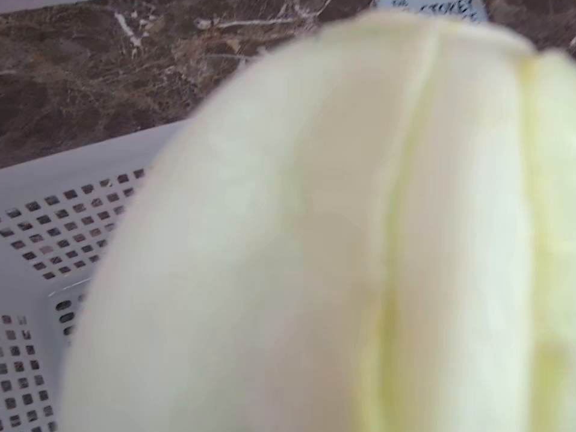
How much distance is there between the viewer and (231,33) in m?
0.447

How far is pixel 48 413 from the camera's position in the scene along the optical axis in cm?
30.7

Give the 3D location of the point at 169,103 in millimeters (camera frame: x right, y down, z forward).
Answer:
(-107, -98, 411)

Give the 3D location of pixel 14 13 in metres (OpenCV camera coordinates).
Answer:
(-0.243, -0.170, 0.422)

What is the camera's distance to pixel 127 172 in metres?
0.286

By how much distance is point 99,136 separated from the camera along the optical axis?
15.38 inches

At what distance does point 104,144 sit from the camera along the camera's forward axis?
0.903 feet

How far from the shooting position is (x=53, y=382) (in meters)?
0.316

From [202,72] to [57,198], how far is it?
0.201m

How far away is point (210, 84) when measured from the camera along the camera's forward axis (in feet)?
1.392

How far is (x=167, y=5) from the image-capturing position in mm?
448

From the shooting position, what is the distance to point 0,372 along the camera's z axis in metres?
0.291

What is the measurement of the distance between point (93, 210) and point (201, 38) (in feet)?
0.734

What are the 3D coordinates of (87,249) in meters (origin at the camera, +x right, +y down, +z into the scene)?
(-0.145, 0.025, 0.326)
